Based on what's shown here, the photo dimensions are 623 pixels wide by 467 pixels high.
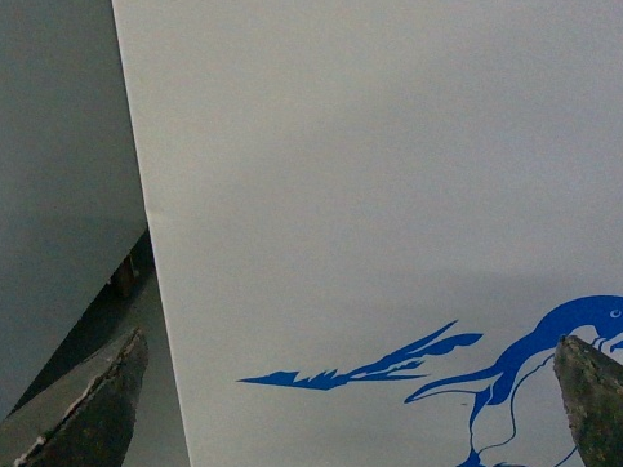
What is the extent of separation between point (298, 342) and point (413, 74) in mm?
129

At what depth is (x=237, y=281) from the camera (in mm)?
228

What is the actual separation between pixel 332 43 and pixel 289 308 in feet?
0.375

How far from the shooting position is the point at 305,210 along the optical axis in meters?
0.207

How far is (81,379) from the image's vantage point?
80 millimetres

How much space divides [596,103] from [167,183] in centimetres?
16.1

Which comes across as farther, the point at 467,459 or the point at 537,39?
the point at 467,459

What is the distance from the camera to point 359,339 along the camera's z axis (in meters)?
0.233

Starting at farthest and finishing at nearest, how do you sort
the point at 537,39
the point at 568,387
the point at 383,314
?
the point at 383,314
the point at 537,39
the point at 568,387

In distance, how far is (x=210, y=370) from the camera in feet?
0.831

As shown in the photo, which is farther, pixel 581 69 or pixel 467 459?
pixel 467 459

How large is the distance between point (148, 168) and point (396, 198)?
9.9 centimetres

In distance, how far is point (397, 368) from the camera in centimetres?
23.8

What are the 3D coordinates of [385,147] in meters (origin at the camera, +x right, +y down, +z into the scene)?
(0.027, -0.032, 0.191)

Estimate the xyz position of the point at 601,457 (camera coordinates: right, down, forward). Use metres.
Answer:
(0.049, 0.038, 0.087)

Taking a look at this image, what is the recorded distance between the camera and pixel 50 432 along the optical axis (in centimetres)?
6.9

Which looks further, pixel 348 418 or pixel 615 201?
pixel 348 418

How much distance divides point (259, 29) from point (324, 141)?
45 mm

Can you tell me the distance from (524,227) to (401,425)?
4.61 inches

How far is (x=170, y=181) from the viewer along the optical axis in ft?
0.680

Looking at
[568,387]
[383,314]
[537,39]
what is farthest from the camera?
[383,314]

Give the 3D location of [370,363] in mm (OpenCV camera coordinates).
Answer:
(28, 60, 239)

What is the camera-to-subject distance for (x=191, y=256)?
8.79 inches
